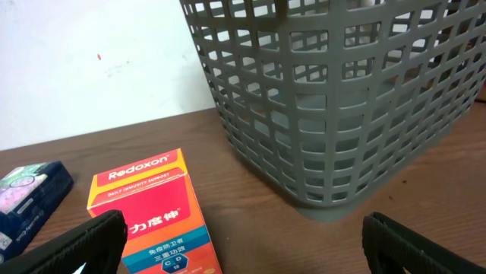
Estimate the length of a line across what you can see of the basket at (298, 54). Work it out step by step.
Physical size ≈ 38.7 cm
Edge pixels: (217, 109), (468, 109)
Size in the image = 468 - 217 = 251 px
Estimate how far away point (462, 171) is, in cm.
32.4
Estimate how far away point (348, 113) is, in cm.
18.0
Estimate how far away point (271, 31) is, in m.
0.173
